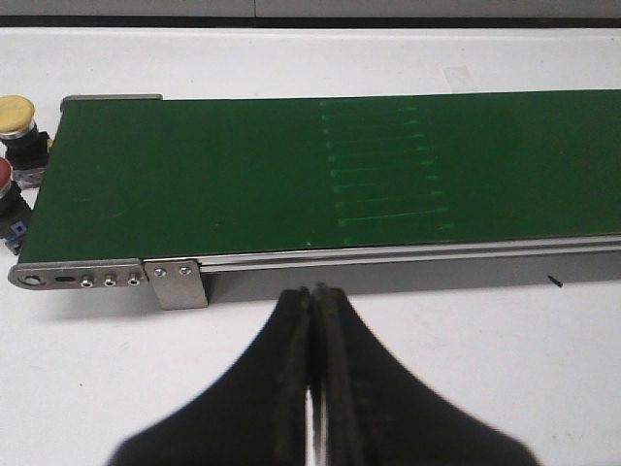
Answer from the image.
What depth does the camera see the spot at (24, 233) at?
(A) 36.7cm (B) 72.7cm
(A)
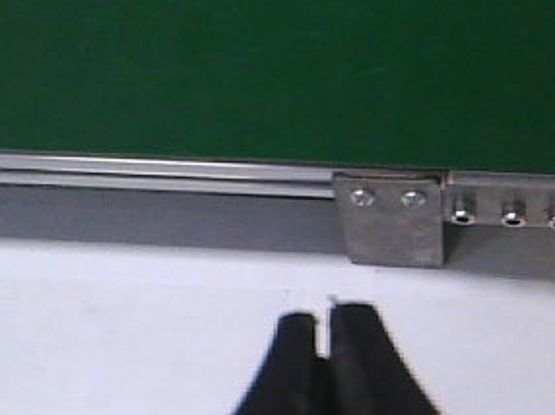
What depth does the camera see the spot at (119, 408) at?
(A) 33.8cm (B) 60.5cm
(A)
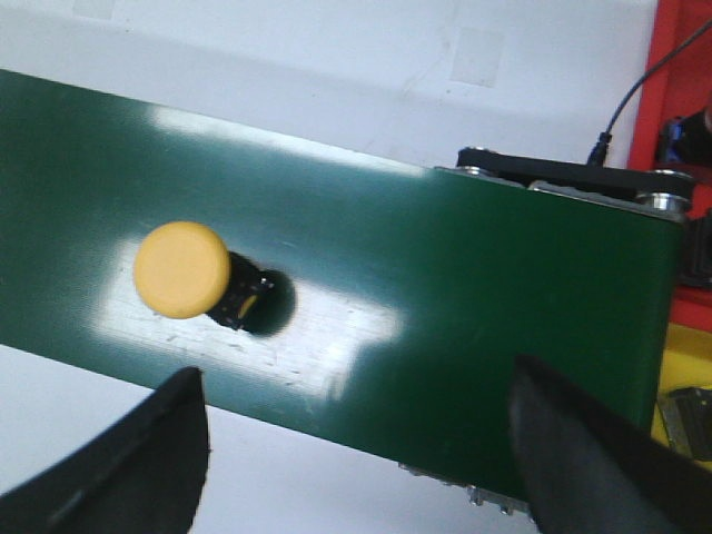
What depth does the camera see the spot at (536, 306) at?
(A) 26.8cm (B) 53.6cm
(A)
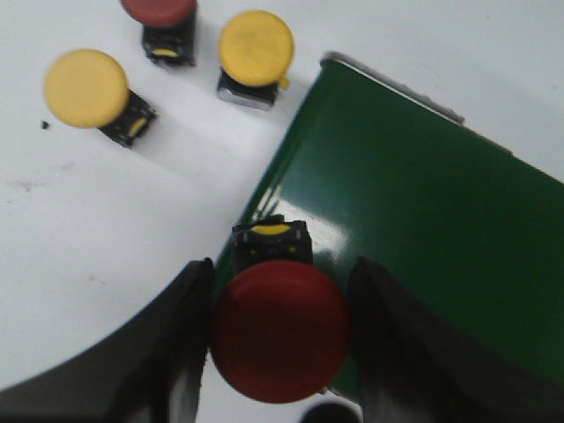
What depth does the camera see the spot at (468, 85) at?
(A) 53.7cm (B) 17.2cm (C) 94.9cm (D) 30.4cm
(D)
